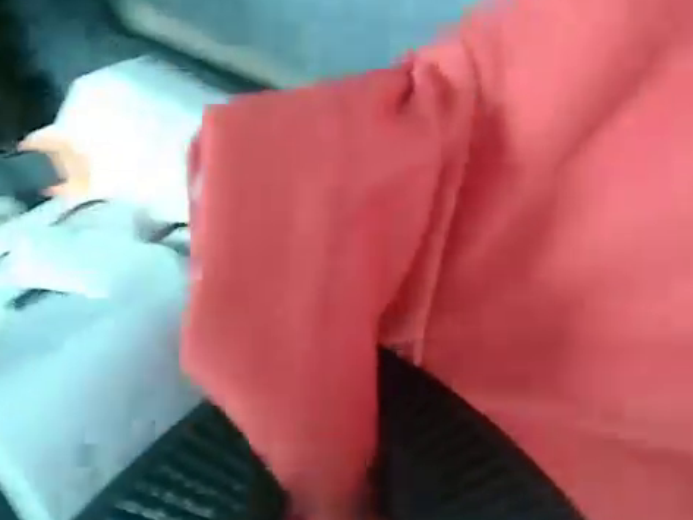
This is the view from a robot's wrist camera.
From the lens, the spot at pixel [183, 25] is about 17.3 centimetres away.
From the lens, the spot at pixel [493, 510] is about 8.6 centimetres away.
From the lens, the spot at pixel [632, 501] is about 12.3 centimetres away.
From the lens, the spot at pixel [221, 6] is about 16.4 centimetres away.
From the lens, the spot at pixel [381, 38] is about 14.6 centimetres away.
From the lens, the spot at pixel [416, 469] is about 9.6 centimetres away.
